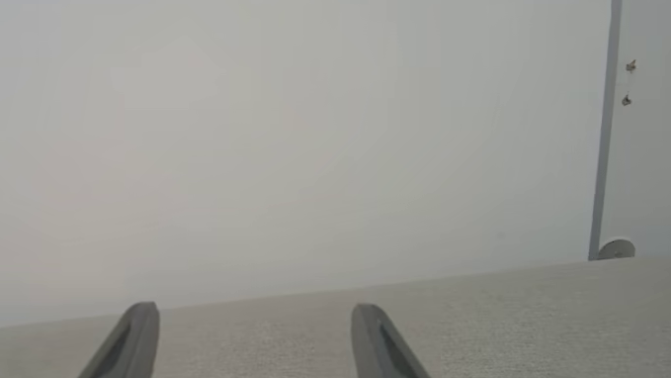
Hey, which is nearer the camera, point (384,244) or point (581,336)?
point (581,336)
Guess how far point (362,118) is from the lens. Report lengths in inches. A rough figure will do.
~23 in
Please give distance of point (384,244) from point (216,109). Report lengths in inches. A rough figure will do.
~10 in
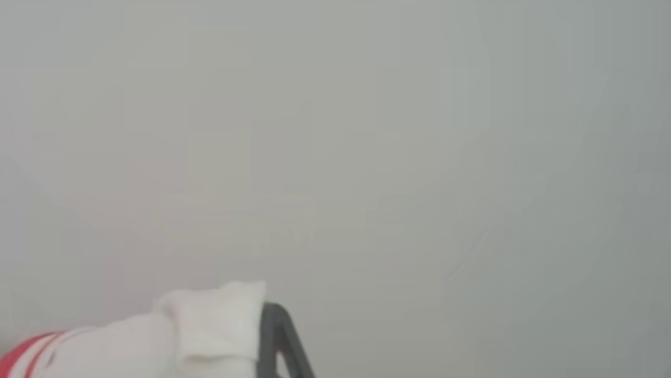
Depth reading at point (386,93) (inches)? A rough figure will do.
~13 in
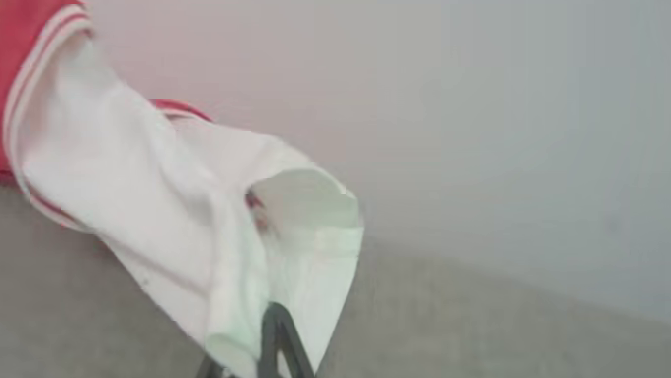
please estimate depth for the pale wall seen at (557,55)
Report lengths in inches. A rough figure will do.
~12 in
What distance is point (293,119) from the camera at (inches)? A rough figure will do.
~14 in
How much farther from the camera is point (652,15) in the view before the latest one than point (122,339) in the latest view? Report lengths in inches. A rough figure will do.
6 in
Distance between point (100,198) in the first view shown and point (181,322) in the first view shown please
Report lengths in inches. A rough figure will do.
~10 in
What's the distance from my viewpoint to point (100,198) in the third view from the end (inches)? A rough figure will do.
~24 in
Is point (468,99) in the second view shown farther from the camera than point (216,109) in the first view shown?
nope
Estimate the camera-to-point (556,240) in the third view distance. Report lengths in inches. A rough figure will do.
~14 in
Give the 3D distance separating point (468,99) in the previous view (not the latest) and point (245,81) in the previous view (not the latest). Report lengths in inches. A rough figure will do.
~6 in
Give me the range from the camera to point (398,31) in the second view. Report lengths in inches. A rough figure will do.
~13 in
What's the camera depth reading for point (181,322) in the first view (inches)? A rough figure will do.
~17 in
